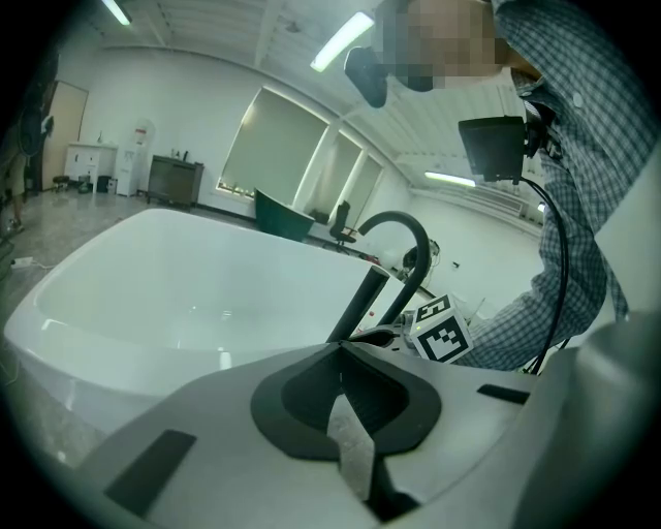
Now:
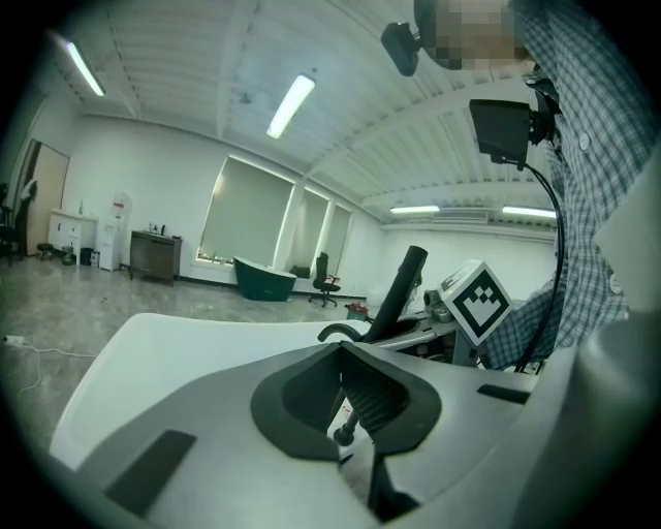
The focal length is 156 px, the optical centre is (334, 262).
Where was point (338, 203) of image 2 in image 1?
[371, 153]
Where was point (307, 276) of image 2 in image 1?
[325, 222]
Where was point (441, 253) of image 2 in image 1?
[464, 233]
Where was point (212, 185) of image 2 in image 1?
[241, 114]
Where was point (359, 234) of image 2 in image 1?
[386, 191]
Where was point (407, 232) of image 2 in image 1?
[435, 202]
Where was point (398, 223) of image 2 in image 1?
[428, 190]
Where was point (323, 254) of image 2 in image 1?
[346, 203]
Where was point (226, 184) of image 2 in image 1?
[257, 115]
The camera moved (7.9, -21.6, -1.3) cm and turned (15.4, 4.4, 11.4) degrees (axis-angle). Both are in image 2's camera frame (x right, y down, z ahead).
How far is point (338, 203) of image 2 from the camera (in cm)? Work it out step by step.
Match in image 1: (371, 153)
Lens distortion: too large to triangulate
Estimated depth ≈ 430.3 cm
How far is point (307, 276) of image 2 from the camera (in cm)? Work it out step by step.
Match in image 1: (325, 222)
Lens distortion: small
Corrected for the turn = (325, 222) rotated by (-15.4, -4.4, -11.4) degrees = (310, 268)
Disparity in y = 268 − 276 = -8 px, too small to triangulate
Estimated depth ≈ 404.0 cm
